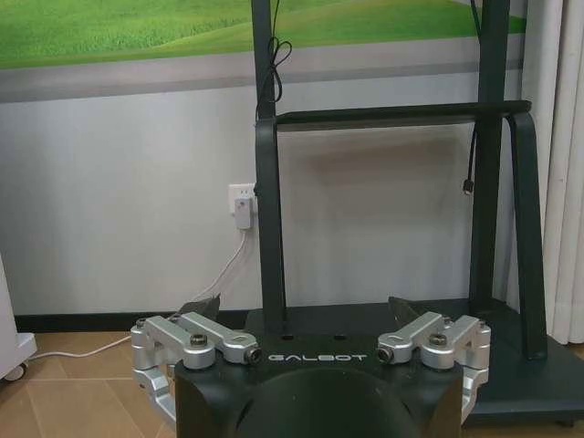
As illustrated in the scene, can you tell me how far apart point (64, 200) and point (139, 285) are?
0.33 meters

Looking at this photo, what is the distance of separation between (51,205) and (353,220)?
0.88 meters

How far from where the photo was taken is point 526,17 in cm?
87.2

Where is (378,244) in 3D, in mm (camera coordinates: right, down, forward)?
(257, 62, 1012)

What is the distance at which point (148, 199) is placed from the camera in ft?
3.35

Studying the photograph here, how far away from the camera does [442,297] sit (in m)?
1.03

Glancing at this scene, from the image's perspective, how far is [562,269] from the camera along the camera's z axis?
84.1cm

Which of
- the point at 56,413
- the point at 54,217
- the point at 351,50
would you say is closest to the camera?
the point at 56,413

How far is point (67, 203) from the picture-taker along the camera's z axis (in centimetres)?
103.4

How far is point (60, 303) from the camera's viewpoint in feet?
3.61

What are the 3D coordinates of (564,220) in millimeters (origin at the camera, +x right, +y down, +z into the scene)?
(643, -4, 822)

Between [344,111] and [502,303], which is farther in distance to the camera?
[502,303]

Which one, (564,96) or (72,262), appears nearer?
(564,96)

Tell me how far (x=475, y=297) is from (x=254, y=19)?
0.86 meters

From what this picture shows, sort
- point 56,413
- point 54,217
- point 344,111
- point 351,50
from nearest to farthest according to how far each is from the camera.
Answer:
point 344,111, point 56,413, point 351,50, point 54,217

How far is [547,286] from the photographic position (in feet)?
2.79

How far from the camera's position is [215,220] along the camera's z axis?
1.02 metres

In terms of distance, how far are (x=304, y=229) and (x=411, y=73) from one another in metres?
0.50

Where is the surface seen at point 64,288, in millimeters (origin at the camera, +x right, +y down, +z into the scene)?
(-684, 205, 1090)

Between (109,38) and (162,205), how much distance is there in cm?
46.0

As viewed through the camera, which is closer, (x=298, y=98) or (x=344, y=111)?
(x=344, y=111)

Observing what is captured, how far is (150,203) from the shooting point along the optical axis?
1.02m

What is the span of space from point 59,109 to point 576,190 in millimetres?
1317
